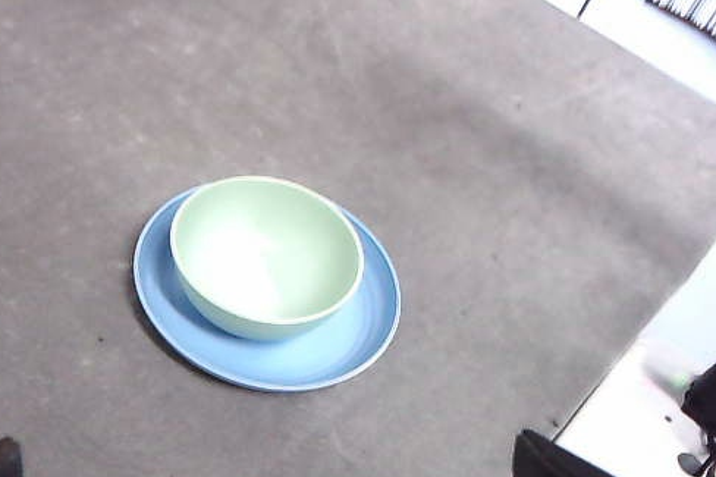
**pointing line of jaws within 1.8 in of the bowl seen at x=267, y=254
Return a boolean.**
False

**Determine if the end effector, advanced 8 in along its pointing direction, would still be short of the blue plate seen at x=329, y=354. Return a boolean.**
True

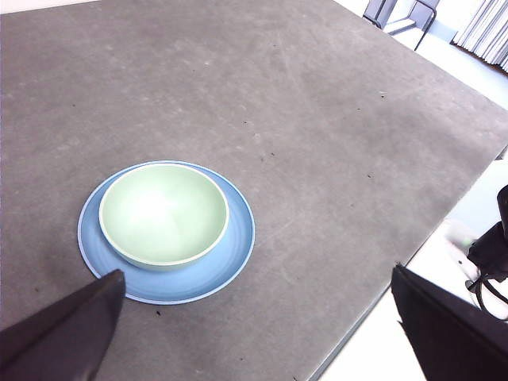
**Determine if the end effector, advanced 13 in along its pointing direction, would still be short of the blue plate seen at x=189, y=283. Return a boolean.**
False

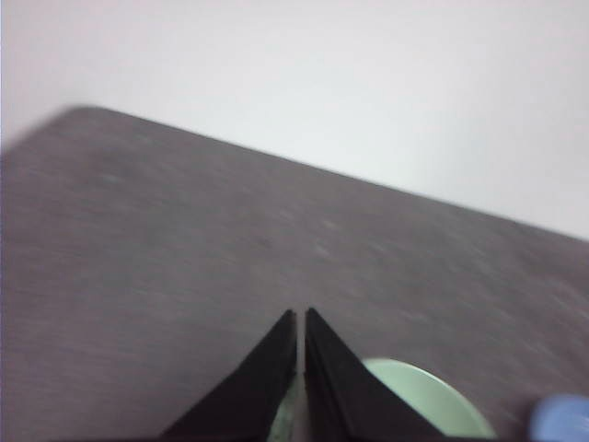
**Determine if the end effector, advanced 10 in along its pointing direction, would still be short of the green bowl seen at x=430, y=396. Return a boolean.**
False

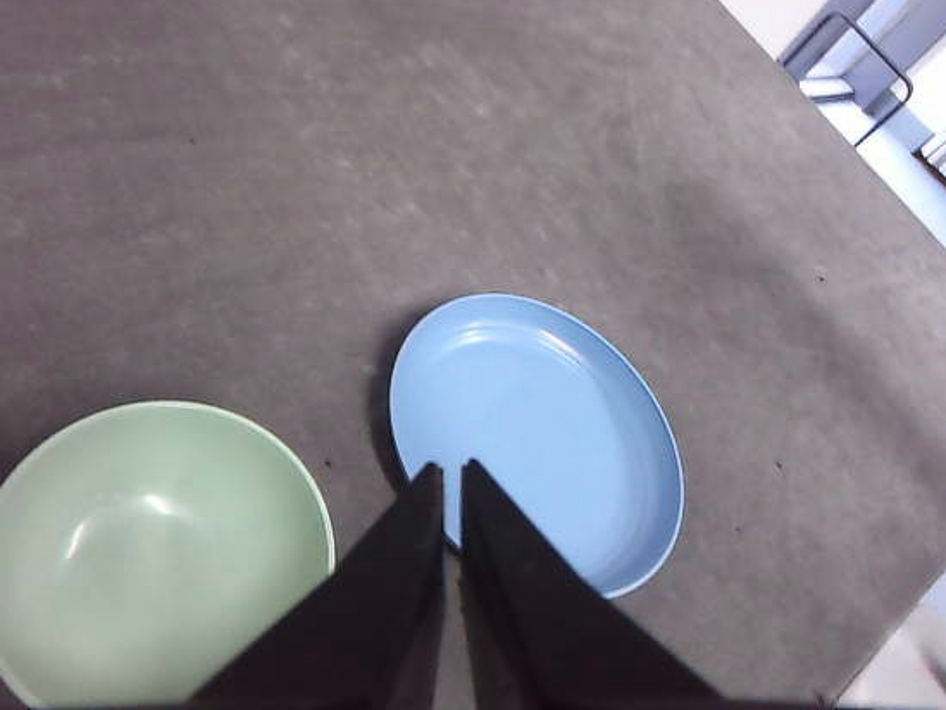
**Determine if the end effector, advanced 25 in along its pointing direction, would still be short of the blue plate seen at x=504, y=381. Return a boolean.**
False

